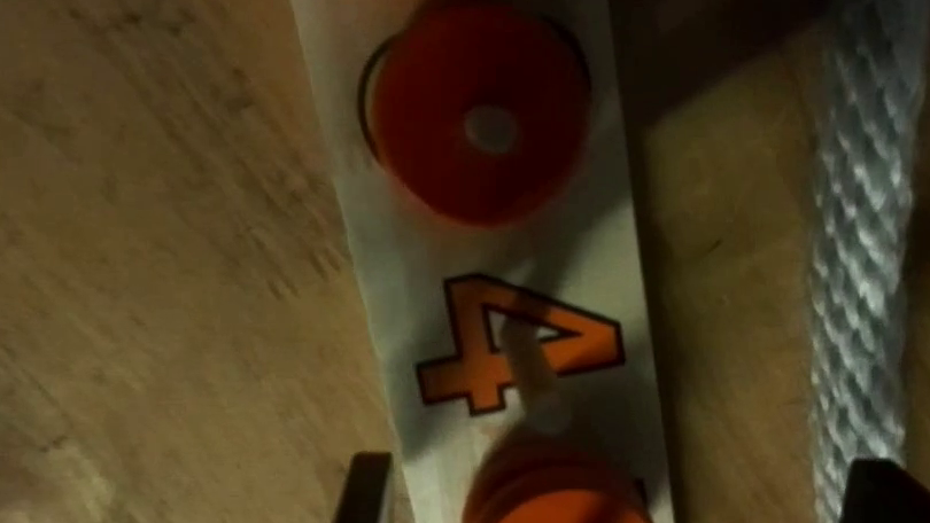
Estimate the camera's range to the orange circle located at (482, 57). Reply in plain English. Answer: The depth of the orange circle located at (482, 57) is 0.132 metres.
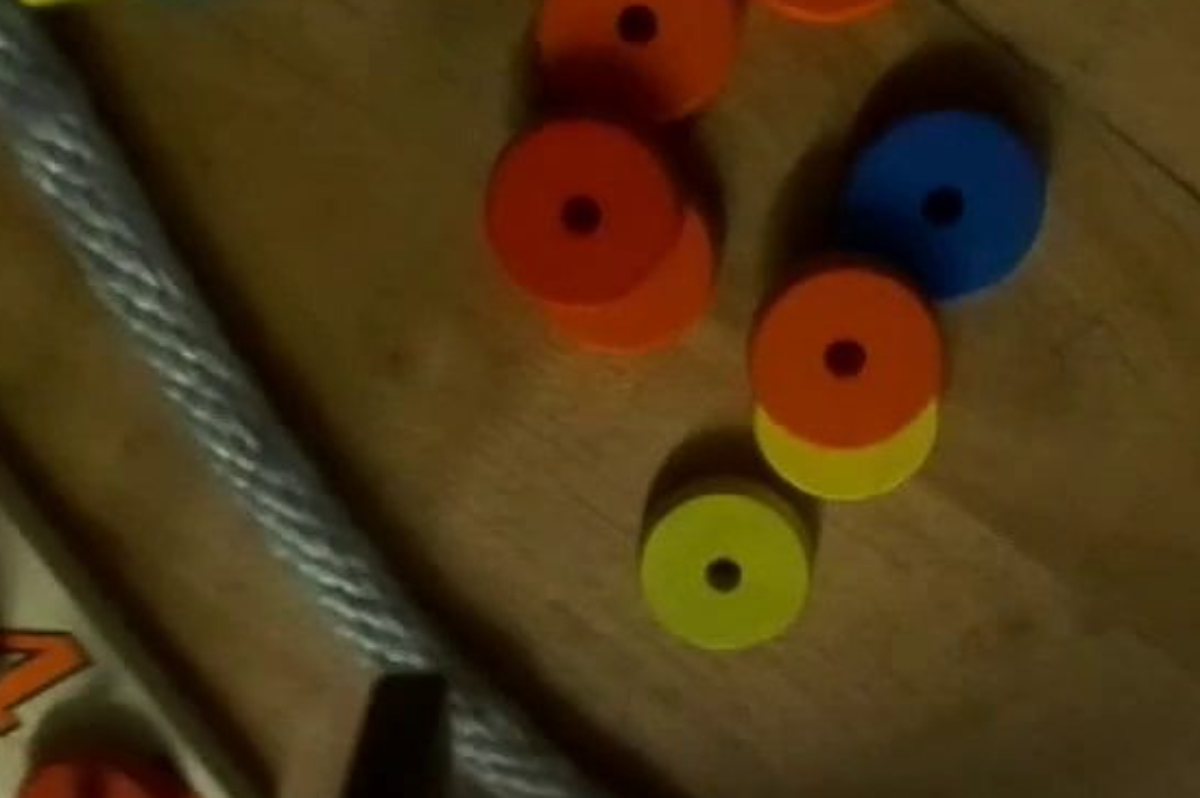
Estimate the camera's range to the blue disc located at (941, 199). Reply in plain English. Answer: The depth of the blue disc located at (941, 199) is 0.304 metres.
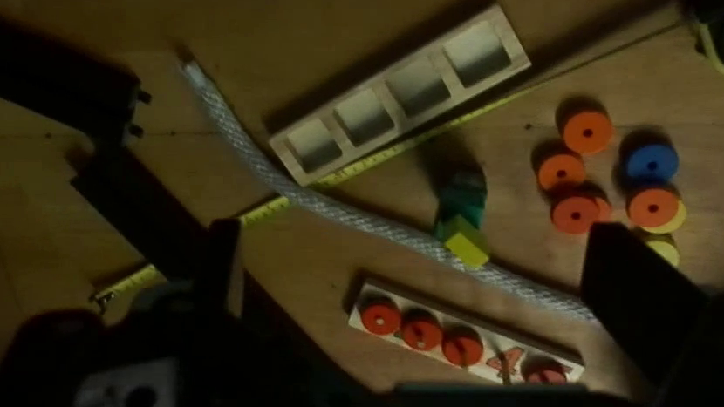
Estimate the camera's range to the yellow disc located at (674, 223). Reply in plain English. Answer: The depth of the yellow disc located at (674, 223) is 0.510 metres.
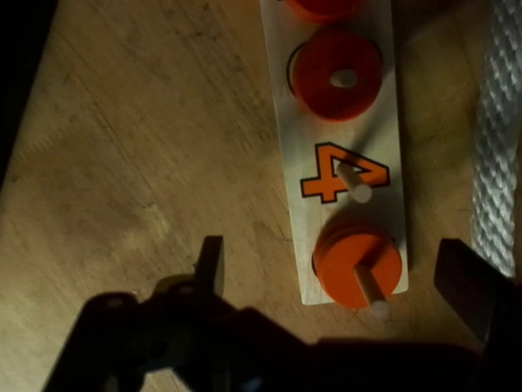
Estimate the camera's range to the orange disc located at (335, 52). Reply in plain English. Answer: The depth of the orange disc located at (335, 52) is 0.156 metres.
